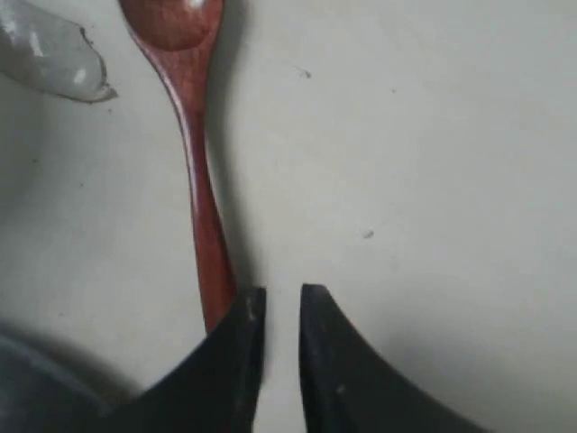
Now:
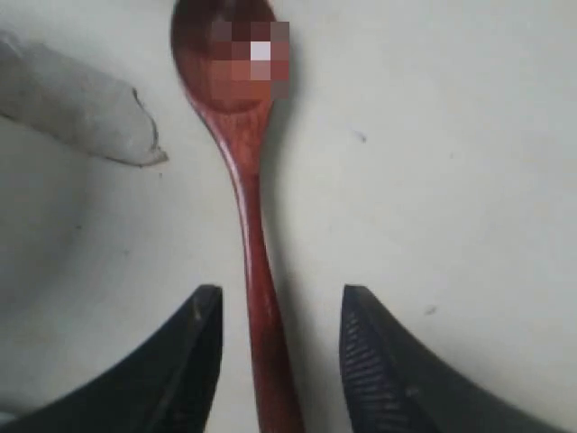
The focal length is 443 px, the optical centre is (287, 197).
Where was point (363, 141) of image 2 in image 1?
[308, 77]
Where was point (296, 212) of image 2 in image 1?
[241, 146]
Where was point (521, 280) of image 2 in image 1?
[453, 207]
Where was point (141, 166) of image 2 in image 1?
[90, 102]
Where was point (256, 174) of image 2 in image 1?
[201, 110]
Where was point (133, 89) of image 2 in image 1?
[81, 28]
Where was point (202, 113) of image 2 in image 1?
[146, 50]
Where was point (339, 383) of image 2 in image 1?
[281, 300]
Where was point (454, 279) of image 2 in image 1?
[390, 206]
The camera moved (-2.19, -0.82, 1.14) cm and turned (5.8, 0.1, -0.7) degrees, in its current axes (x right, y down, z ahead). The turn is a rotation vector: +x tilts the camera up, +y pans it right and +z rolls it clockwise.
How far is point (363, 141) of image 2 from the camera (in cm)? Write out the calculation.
Match in image 1: (308, 77)
Lens distortion: small
Corrected for the turn = (308, 77) rotated by (-5.8, -0.1, 0.7) degrees = (308, 124)
Disparity in x = 308 - 363 = -55 px
Pixels from centre = 308 - 287 = 21 px
Depth = (focal length * move right - pixels from centre * move ahead) / disparity = (443 * (-2.19) - 21 * 1.14) / (-55) = (-970.17 - 23.94) / (-55) = -994.11 / (-55) = 18.1 cm
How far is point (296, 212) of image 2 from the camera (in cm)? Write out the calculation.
Match in image 1: (241, 146)
Lens distortion: small
Corrected for the turn = (241, 146) rotated by (-5.8, -0.1, 0.7) degrees = (241, 191)
Disparity in x = 241 - 296 = -55 px
Pixels from centre = 241 - 287 = -46 px
Depth = (focal length * move right - pixels from centre * move ahead) / disparity = (443 * (-2.19) - (-46) * 1.14) / (-55) = (-970.17 - (-52.44)) / (-55) = -917.73 / (-55) = 16.7 cm
